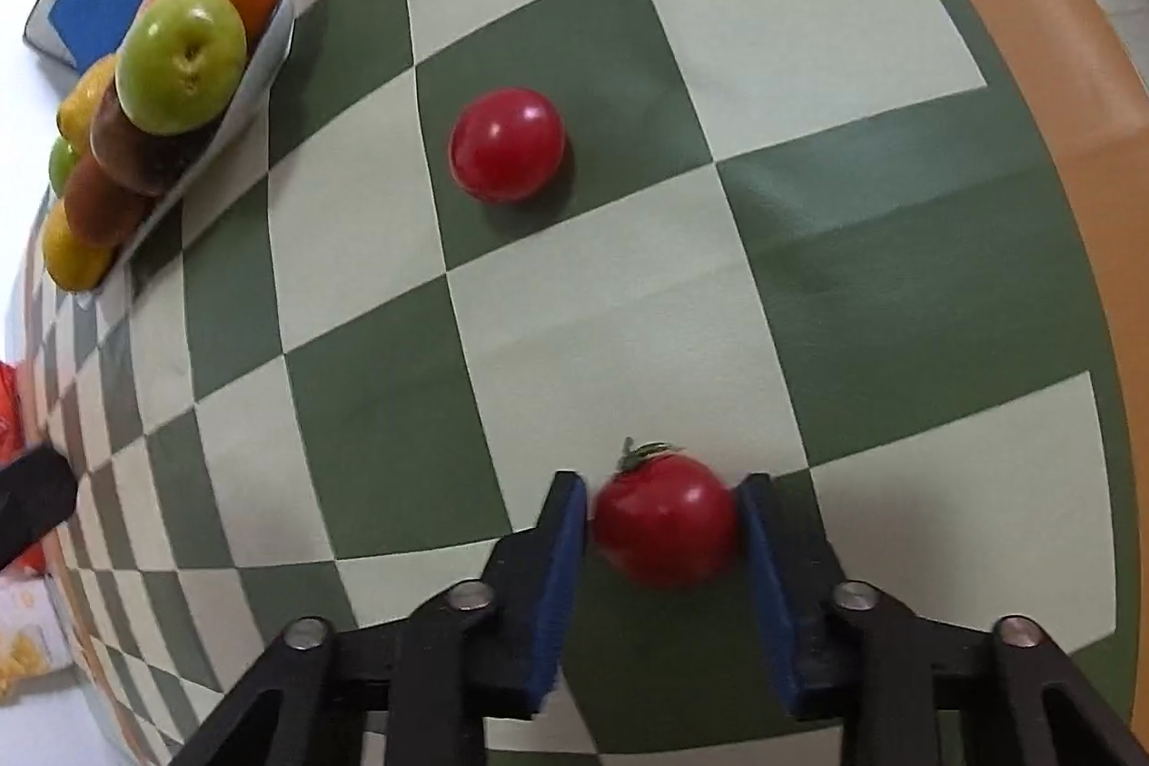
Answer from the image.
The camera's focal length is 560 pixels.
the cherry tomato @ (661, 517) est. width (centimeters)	3.2
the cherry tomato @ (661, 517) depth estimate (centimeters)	11.0
